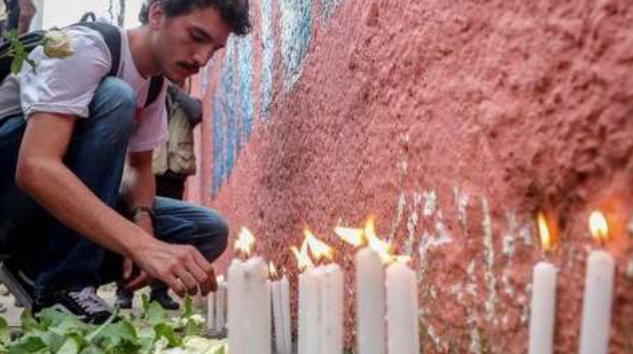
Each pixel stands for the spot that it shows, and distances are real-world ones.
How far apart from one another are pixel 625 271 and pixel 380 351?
30cm

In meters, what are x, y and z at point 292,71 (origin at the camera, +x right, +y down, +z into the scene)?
(-0.08, -0.35, 2.67)

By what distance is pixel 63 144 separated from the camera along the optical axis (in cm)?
231

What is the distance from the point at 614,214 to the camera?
93cm

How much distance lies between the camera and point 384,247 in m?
1.04

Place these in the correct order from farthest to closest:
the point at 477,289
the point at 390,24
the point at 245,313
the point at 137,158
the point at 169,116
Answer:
the point at 169,116, the point at 137,158, the point at 390,24, the point at 477,289, the point at 245,313

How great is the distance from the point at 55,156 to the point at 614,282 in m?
1.72

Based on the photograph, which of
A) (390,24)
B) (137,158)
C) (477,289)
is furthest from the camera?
(137,158)

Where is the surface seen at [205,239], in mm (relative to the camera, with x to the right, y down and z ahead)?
(-444, 251, 3182)

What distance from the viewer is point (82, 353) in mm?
1291

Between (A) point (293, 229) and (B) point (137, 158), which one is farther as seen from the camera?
(B) point (137, 158)

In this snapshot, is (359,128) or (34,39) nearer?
(359,128)

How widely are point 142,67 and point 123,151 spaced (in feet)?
1.09

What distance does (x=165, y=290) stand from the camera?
4013 millimetres

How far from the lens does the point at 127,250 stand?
209 centimetres

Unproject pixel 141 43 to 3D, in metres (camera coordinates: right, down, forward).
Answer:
(-0.60, -0.46, 2.72)

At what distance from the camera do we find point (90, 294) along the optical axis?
2492 millimetres

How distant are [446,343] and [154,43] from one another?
1.75 metres

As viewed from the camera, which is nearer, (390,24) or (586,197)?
(586,197)

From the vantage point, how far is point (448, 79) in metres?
1.33

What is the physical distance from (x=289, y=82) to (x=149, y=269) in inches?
36.1

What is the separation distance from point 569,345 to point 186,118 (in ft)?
14.0

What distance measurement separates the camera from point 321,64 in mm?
2207
